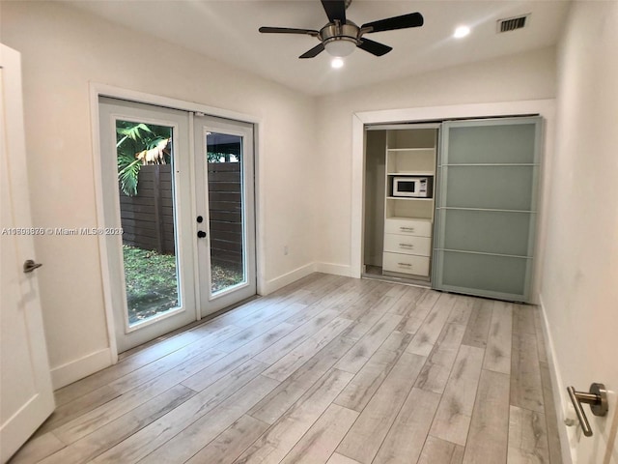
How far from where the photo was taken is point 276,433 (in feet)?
6.74

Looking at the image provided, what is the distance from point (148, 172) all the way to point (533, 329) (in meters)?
3.93

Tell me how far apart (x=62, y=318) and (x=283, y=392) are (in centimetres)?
165

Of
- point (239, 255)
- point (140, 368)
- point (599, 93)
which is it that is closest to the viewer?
point (599, 93)

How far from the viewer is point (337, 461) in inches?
72.9

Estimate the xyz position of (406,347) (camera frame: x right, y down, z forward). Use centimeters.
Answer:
(85, 101, 308)

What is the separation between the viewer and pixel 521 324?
3.55 metres

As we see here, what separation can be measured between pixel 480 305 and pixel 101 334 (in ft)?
12.6

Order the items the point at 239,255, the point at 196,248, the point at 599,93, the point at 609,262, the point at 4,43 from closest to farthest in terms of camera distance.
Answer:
the point at 609,262
the point at 599,93
the point at 4,43
the point at 196,248
the point at 239,255

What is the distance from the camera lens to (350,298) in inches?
170

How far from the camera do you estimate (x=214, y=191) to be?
3730 mm

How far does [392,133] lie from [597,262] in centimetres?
400

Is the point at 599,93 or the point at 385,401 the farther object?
the point at 385,401

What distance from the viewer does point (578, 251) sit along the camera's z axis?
1.96 m

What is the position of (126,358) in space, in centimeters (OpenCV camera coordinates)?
(-150, 104, 288)

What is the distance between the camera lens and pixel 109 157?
274 cm

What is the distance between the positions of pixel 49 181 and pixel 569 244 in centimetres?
347

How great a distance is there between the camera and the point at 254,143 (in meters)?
4.15

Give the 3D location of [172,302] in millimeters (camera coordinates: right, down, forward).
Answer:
(-1337, 685, 3426)

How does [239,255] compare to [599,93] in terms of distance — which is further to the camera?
[239,255]

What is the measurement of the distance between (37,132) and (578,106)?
3.53 m

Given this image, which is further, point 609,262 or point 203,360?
point 203,360

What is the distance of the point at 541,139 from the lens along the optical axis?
3.79 m
